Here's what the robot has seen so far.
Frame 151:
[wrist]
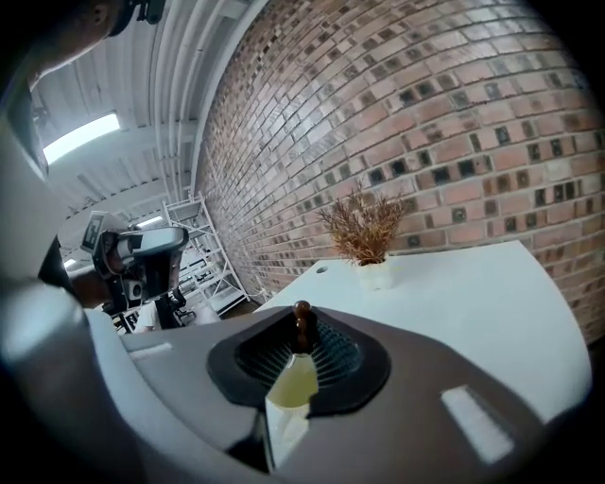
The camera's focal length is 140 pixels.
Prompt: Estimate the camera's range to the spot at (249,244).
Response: approximately 134 cm

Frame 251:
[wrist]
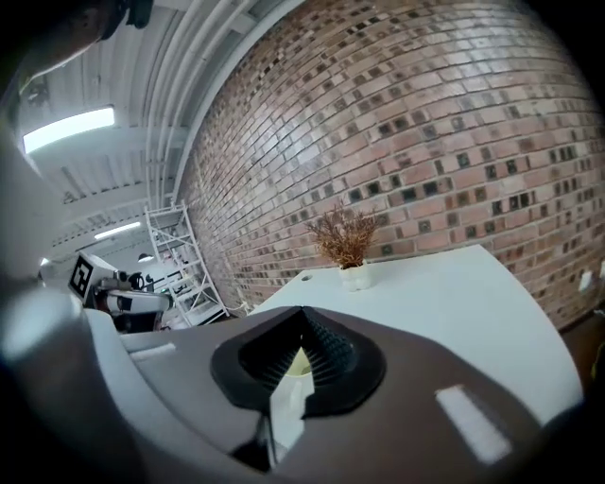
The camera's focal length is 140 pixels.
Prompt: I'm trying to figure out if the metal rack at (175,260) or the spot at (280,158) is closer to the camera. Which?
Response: the spot at (280,158)

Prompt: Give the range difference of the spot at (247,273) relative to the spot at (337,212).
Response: approximately 62 cm

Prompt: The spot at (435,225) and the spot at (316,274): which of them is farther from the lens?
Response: the spot at (316,274)

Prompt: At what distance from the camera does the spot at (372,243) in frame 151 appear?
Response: approximately 30 cm

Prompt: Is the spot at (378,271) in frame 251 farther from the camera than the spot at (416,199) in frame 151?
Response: yes

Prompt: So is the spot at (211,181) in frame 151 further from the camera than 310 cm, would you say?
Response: no

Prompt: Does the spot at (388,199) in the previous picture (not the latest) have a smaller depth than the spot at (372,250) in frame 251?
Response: yes

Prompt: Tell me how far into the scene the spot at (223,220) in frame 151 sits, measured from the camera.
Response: approximately 167 cm

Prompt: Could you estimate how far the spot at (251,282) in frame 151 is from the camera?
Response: approximately 179 cm

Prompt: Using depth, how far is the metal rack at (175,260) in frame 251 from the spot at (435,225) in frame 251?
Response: approximately 306 cm

